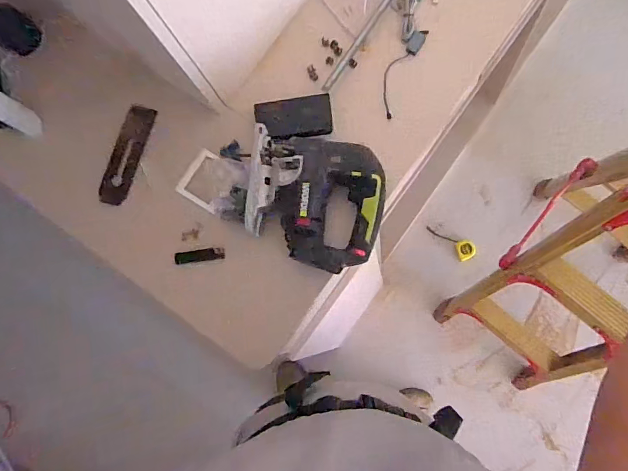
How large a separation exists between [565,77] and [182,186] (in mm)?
1821

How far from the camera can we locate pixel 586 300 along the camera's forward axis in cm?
86.6

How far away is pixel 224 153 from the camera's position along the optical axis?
698mm

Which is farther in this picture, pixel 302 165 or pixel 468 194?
pixel 468 194

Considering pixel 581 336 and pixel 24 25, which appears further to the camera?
pixel 581 336

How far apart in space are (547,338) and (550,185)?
22.82 inches

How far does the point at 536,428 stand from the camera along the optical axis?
4.521 ft

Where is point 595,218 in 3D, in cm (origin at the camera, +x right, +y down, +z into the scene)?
(52.6, -3.1, 71.2)

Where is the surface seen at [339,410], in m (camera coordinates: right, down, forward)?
(0.029, 0.203, 0.459)

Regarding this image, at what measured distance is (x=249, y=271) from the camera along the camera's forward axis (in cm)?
79.6

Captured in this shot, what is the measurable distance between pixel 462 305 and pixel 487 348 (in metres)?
0.33

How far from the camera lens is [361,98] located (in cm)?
70.6

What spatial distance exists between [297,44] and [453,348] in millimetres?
1258

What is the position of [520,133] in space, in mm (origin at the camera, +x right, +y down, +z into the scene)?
(781, -386, 1490)

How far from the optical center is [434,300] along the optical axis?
1.58 meters

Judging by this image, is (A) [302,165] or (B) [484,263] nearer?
(A) [302,165]

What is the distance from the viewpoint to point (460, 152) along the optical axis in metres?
1.51

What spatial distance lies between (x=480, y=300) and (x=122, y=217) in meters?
1.03

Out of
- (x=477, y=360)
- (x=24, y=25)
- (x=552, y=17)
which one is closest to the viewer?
(x=24, y=25)

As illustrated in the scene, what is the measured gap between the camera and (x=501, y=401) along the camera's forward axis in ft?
4.72

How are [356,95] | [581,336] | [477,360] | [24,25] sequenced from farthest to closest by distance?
[477,360] → [581,336] → [24,25] → [356,95]

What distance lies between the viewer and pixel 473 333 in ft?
4.99

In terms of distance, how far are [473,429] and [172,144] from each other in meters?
1.45
